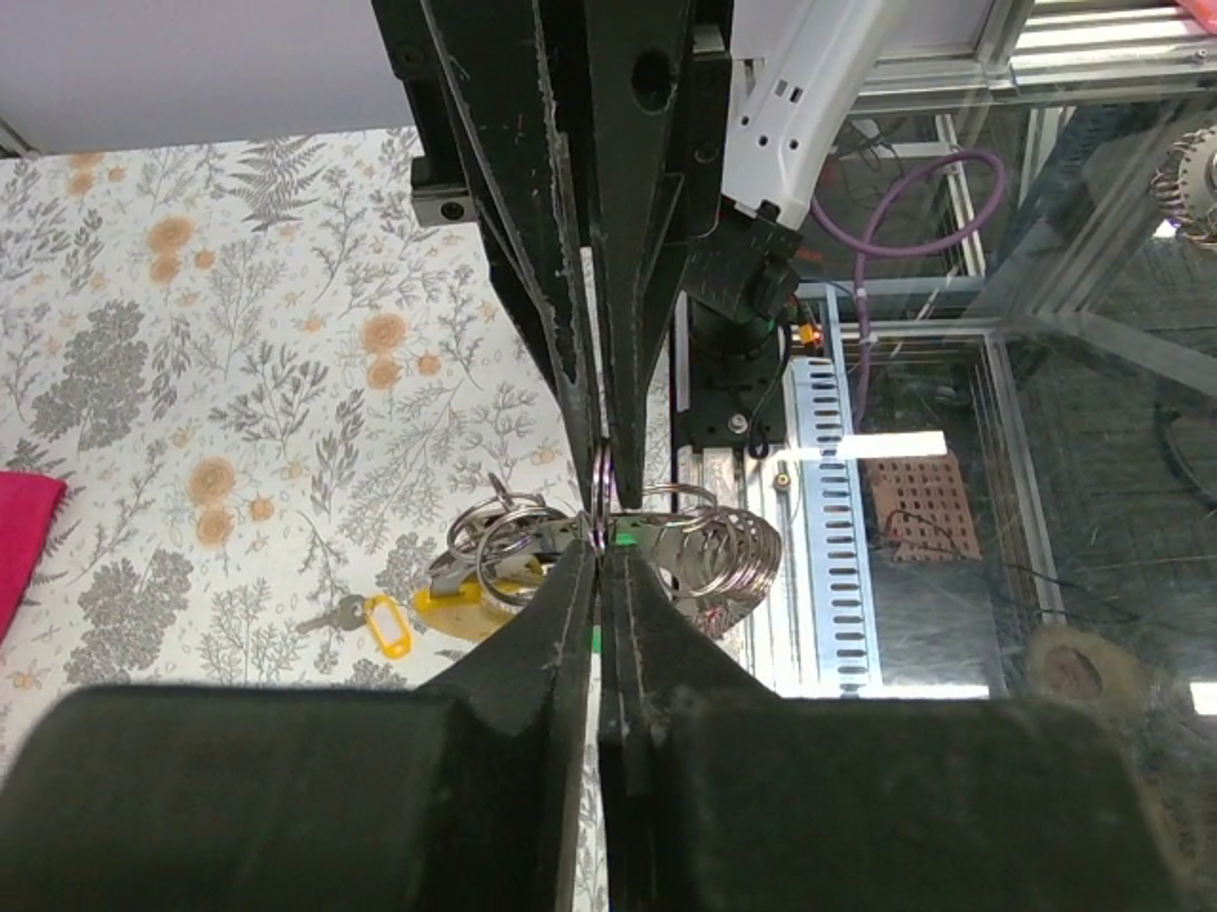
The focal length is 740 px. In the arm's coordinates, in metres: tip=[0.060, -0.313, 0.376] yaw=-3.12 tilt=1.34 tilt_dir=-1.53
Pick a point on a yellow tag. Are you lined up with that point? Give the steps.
Yellow tag: at (390, 631)
Where the gripper would land if it went straight down: (655, 747)
Offset right in the image ≈ -0.184 m
Offset up in the image ≈ 0.079 m
Image right, in the arm's axes = (cos(yaw), sin(yaw)) = (cos(-3.12), sin(-3.12)) = (-1.000, -0.022)
Image up, in the arm's axes = (-sin(yaw), cos(yaw)) = (0.022, -1.000)
Move = offset right * image right + offset up * image up = -0.184 * (-1.000, -0.022) + 0.079 * (0.022, -1.000) = (0.186, -0.075) m
Target = tip + move = (0.060, -0.313) + (0.186, -0.075) = (0.246, -0.388) m
Length of the move = sqrt(0.186^2 + (-0.075)^2) = 0.201 m
Lined up (within 0.02 m)? 0.201 >= 0.02, so no
